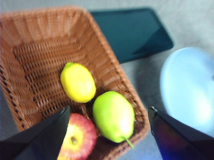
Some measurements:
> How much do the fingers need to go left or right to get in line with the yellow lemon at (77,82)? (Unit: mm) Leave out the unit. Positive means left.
53
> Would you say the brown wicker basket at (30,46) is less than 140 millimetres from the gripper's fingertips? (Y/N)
N
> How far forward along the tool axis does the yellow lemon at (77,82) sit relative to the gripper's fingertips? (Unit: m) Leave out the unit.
0.122
